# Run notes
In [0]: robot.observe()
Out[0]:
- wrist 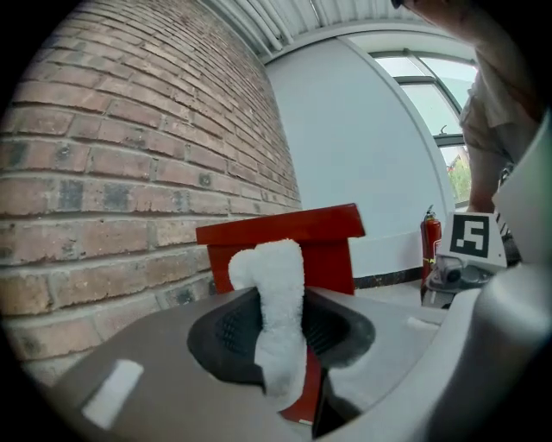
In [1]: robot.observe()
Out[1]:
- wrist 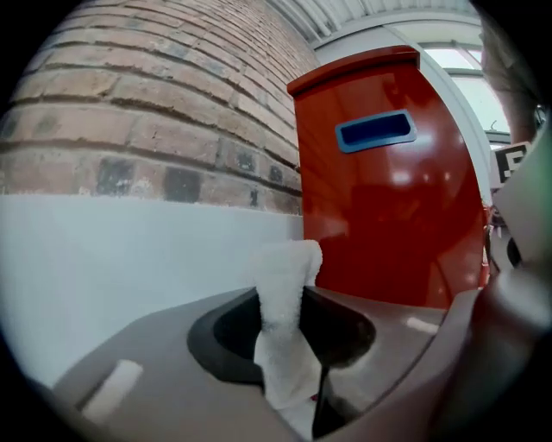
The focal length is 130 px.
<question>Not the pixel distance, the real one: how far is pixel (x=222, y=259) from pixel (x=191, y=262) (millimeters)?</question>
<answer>Around 39mm, point to point.</answer>
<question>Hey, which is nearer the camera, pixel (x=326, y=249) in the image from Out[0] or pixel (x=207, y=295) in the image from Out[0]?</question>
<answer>Pixel (x=326, y=249) in the image from Out[0] is nearer the lens.</answer>
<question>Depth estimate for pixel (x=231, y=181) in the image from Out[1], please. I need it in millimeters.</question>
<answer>It's 179mm away.</answer>
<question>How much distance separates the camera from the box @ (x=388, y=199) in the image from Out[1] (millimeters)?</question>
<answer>Its depth is about 94mm.</answer>
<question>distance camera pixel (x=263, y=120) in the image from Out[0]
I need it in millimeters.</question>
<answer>Approximately 664mm.</answer>
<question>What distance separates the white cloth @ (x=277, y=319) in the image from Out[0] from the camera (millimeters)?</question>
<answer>Roughly 83mm.</answer>
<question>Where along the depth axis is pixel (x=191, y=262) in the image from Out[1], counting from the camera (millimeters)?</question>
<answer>It's about 123mm away.</answer>
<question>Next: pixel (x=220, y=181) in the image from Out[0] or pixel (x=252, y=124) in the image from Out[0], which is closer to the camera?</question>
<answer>The nearer one is pixel (x=220, y=181) in the image from Out[0].</answer>
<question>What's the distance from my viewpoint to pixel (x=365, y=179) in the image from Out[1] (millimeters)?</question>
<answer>About 106mm from the camera.</answer>
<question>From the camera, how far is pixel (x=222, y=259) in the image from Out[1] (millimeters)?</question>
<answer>Around 152mm.</answer>
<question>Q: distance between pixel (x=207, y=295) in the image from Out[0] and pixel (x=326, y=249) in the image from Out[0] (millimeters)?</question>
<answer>Looks like 265mm.</answer>
